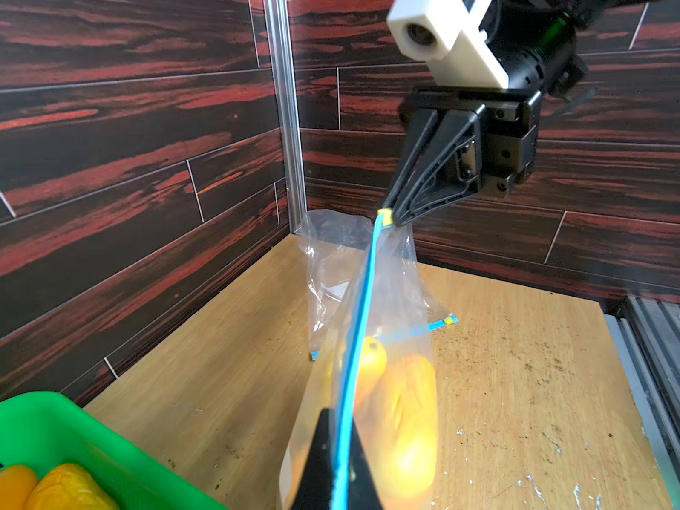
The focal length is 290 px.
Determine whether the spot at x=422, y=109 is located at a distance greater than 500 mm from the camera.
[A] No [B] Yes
A

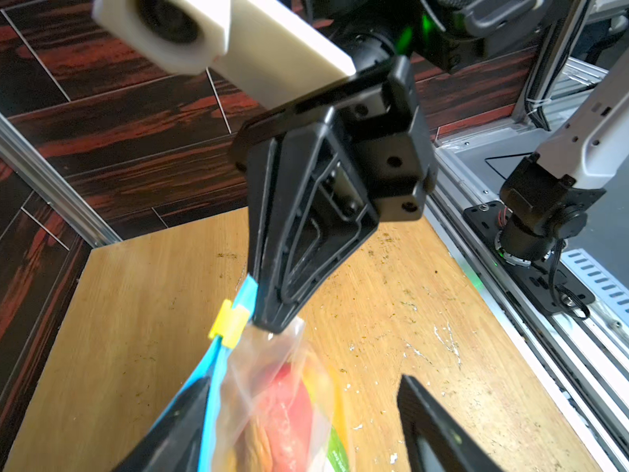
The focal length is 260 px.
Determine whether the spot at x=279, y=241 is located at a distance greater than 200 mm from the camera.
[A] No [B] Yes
A

